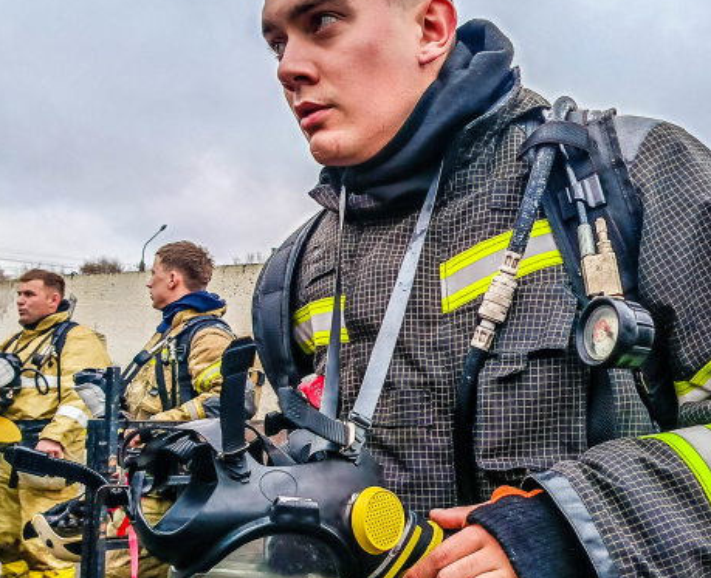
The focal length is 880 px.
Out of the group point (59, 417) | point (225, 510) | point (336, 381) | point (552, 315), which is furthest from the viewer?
point (59, 417)

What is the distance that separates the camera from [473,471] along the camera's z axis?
4.30ft

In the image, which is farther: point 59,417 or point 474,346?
point 59,417

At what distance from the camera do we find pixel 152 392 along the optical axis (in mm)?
5340

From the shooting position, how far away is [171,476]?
3.64 ft

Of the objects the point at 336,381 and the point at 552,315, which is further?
the point at 336,381

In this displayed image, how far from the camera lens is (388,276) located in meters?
1.46

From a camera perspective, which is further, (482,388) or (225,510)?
(482,388)

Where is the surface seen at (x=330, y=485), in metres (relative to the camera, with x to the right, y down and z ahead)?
(-0.03, 0.25, 1.11)

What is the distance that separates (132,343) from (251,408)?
7.97 metres

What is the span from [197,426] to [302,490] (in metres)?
0.16

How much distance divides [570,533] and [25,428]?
5.25 meters

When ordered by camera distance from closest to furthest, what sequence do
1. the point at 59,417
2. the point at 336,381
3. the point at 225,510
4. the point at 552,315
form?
1. the point at 225,510
2. the point at 552,315
3. the point at 336,381
4. the point at 59,417

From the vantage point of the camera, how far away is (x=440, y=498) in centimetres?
132

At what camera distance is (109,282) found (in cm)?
919

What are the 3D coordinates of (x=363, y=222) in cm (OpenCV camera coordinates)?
(1, -12, 158)

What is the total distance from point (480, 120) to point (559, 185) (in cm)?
19

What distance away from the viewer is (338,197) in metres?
1.64

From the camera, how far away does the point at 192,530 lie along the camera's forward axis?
1.03 metres

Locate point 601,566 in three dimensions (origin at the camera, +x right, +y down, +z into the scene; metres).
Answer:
(0.29, 0.32, 1.02)

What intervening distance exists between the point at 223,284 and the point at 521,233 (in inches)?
272

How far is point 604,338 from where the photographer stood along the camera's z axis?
110 centimetres

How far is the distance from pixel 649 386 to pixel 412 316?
366 mm
